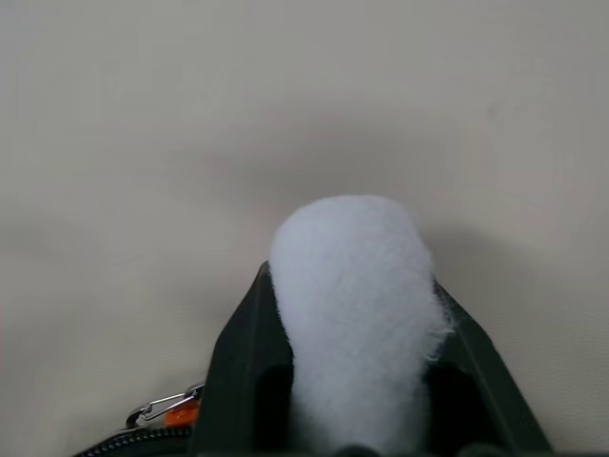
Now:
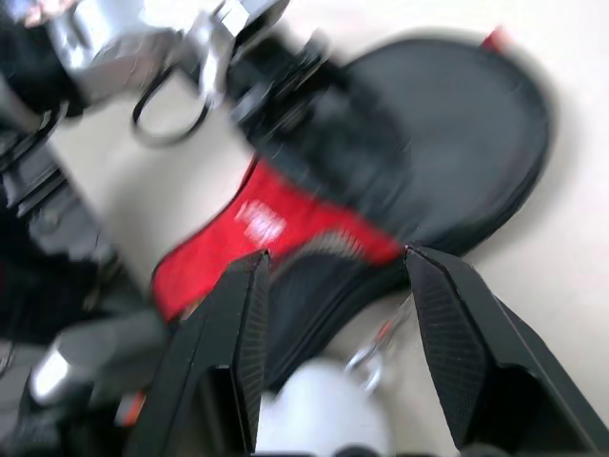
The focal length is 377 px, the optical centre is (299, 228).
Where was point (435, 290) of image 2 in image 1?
on the gripper
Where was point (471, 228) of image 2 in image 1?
out of view
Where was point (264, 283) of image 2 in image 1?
on the gripper
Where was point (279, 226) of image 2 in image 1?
out of view
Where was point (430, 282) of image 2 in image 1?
on the gripper
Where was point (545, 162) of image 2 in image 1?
out of view
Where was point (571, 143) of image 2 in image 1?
out of view
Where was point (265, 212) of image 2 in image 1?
out of view
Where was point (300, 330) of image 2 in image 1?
out of view
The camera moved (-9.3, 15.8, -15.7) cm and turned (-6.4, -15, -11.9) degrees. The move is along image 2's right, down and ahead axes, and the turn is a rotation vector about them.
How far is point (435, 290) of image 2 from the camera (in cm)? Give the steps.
In image 1: it moves with the camera, so can't triangulate
Depth ≈ 8.2 cm
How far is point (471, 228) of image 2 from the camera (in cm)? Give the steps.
In image 1: out of view, so can't triangulate
Depth ≈ 21.2 cm
